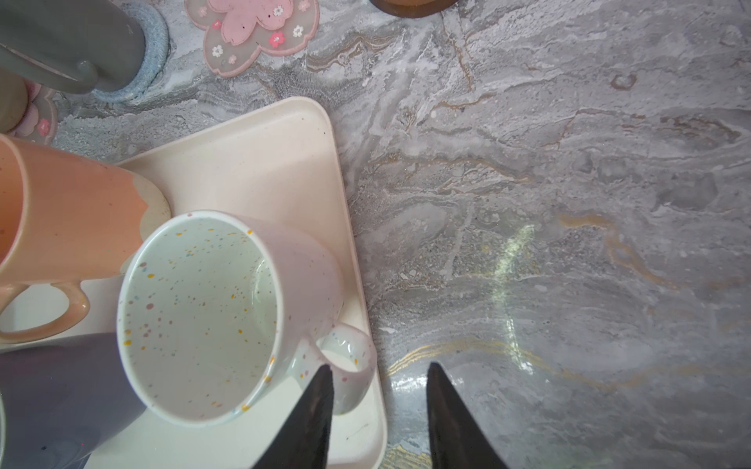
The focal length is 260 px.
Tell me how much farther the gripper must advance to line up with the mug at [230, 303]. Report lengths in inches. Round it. 3 in
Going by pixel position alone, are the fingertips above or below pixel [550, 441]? above
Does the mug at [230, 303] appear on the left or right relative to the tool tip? left
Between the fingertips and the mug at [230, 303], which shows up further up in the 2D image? the mug at [230, 303]
